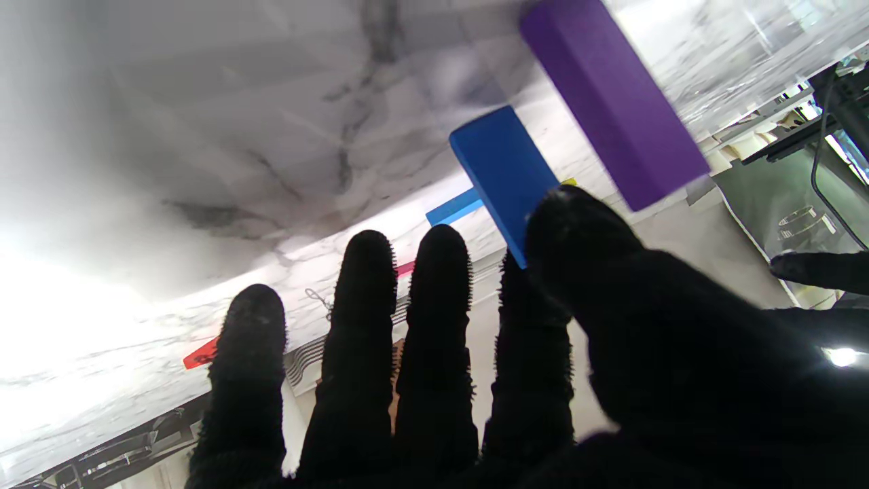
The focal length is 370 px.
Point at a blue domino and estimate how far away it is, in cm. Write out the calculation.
Position in the image: (505, 173)
Edges: (482, 203), (547, 164)
Apparent span = sqrt((547 - 482)^2 + (203 - 164)^2) = 76 px
Actual span: about 1.9 cm
Depth = focal length * actual span / apparent span = 370 * 1.9 / 76 = 9.2 cm
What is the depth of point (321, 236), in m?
0.137
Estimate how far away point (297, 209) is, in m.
0.104
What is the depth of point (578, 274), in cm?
6.2
